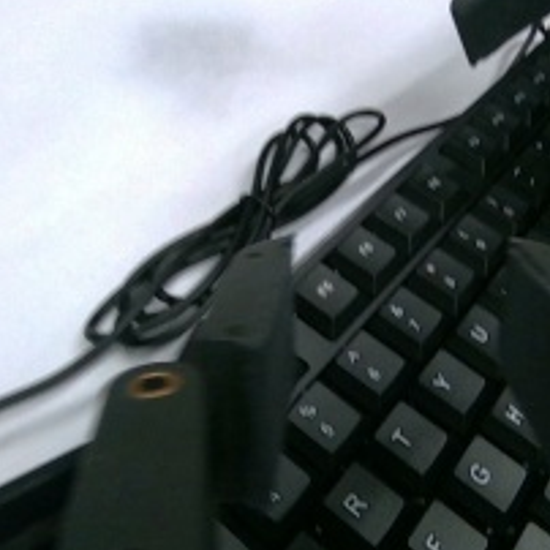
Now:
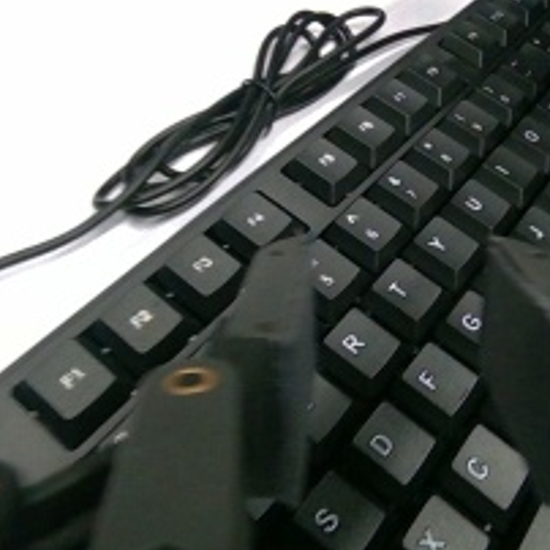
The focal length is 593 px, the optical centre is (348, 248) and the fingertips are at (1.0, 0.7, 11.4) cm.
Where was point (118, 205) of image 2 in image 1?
[113, 338]
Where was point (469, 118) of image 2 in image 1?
[473, 234]
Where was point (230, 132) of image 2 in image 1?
[229, 249]
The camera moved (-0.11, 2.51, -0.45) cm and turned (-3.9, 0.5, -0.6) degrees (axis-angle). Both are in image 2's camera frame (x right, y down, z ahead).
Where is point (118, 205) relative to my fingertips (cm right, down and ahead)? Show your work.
Match in image 1: (113, 338)
Lens distortion: small
Without the rotation = (113, 338) rotated by (3.9, -0.5, 0.6) degrees = (108, 295)
Shift in y = 295 - 205 = 90 px
Pixels from centre = 295 - 248 = 47 px
Depth = (focal length · move down - pixels from centre · move ahead) / shift = (593 · 2.51 - 47 · (-0.45)) / 90 = (1488.43 - (-21.15)) / 90 = 1509.58 / 90 = 16.8 cm
Right of the camera = (x - centre x) · depth / focal length = (118 - 348) · 16.8 / 593 = -6.5 cm
Down from the camera = (y - centre y) · depth / focal length = (205 - 248) · 16.8 / 593 = -1.2 cm
Offset = (right, down, depth) - fingertips = (-6.5, -1.2, 16.8) - (1.0, 0.7, 11.4) = (-7.5, -1.9, 5.4) cm
Between the fingers? no
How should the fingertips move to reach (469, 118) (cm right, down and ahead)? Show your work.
Match in image 1: (473, 234)
Lens distortion: small
Without the rotation = (473, 234) rotated by (3.9, -0.5, 0.6) degrees = (468, 195)
Shift in y = 195 - 118 = 77 px
Pixels from centre = 195 - 248 = -53 px
Depth = (focal length · move down - pixels from centre · move ahead) / shift = (593 · 2.51 - (-53) · (-0.45)) / 77 = (1488.43 - 23.85) / 77 = 1464.58 / 77 = 19.0 cm
Right of the camera = (x - centre x) · depth / focal length = (469 - 348) · 19.0 / 593 = 3.9 cm
Down from the camera = (y - centre y) · depth / focal length = (118 - 248) · 19.0 / 593 = -4.2 cm
Offset = (right, down, depth) - fingertips = (3.9, -4.2, 19.0) - (1.0, 0.7, 11.4) = (2.9, -4.9, 7.6) cm
Between the fingers? no
